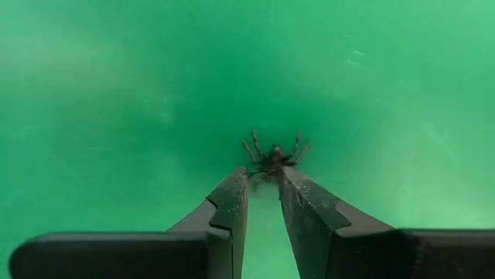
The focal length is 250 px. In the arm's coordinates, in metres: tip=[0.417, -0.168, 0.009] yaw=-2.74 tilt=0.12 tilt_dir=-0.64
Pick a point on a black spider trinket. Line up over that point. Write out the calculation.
Black spider trinket: at (272, 161)
Where the gripper would land: (271, 179)
Gap right in the picture: about 0.000 m
Gap up in the picture: about 0.009 m
Picture right, in the arm's axes = (cos(yaw), sin(yaw)) = (cos(-2.74), sin(-2.74)) = (-0.920, -0.391)
Picture up, in the arm's axes = (-sin(yaw), cos(yaw)) = (0.391, -0.920)
Move = gap right * picture right + gap up * picture up = 0.000 * (-0.920, -0.391) + 0.009 * (0.391, -0.920) = (0.004, -0.008) m
Goal = tip + move = (0.417, -0.168) + (0.004, -0.008) = (0.421, -0.176) m
Length of the move = sqrt(0.004^2 + (-0.008)^2) = 0.009 m
Lined up before moving (within 0.02 m)? 0.009 < 0.02, so yes
